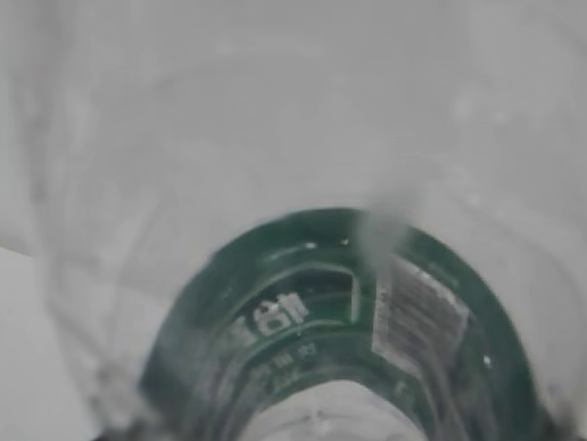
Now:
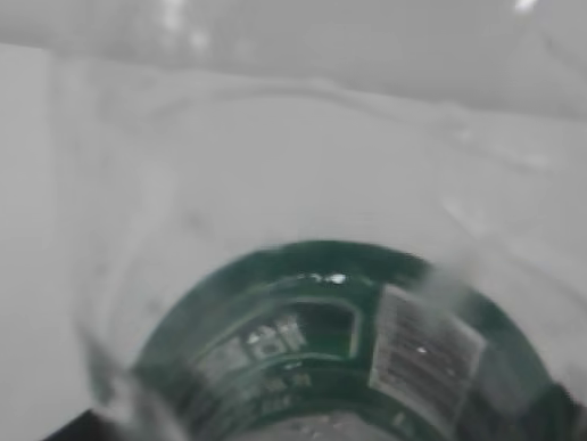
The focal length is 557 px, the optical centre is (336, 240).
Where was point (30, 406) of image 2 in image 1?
out of view
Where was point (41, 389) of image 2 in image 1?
out of view
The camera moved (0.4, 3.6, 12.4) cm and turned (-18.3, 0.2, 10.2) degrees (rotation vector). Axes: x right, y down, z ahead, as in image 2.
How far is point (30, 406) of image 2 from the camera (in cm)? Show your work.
Same point in image 1: out of view, so can't triangulate
Depth ≈ 14.8 cm
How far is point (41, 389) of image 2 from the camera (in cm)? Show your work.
Same point in image 1: out of view, so can't triangulate
Depth ≈ 15.3 cm
